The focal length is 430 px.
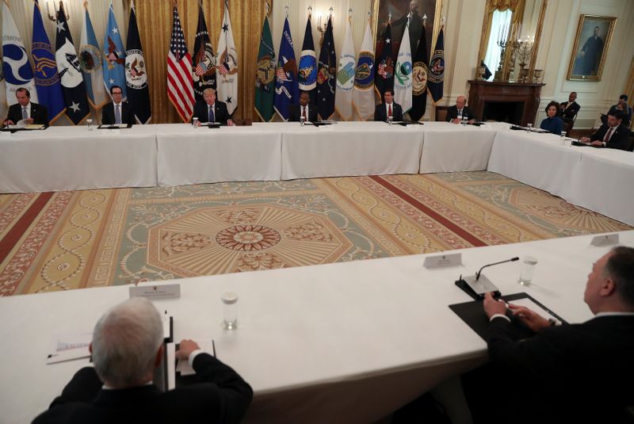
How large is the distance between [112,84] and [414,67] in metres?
5.62

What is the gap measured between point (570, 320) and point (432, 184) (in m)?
4.45

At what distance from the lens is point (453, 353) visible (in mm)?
1670

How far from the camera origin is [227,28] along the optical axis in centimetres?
727

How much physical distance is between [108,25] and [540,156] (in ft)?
22.3

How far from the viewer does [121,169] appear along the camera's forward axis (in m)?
5.38

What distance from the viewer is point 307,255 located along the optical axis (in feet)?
12.9

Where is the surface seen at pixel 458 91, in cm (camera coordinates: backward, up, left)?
(-923, 257, -301)

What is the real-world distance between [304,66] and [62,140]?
4351 millimetres

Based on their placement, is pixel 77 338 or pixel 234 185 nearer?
pixel 77 338

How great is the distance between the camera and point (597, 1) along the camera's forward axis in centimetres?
978

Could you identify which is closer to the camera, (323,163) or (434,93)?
(323,163)

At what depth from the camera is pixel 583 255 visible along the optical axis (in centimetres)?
254

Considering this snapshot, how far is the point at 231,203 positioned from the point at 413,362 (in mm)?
3835

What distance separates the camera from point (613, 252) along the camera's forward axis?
5.03 feet

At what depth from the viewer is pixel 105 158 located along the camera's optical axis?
528 cm

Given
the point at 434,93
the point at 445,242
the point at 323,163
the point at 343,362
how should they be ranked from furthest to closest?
the point at 434,93, the point at 323,163, the point at 445,242, the point at 343,362

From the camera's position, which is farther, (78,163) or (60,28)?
(60,28)

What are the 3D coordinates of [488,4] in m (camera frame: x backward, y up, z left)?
(-9.02, 4.32, -3.57)

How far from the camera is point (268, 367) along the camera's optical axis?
5.10 ft

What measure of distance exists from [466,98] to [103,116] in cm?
708

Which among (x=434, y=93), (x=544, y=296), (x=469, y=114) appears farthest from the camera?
(x=434, y=93)

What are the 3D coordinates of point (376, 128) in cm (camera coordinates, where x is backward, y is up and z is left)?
(-635, 122, -87)
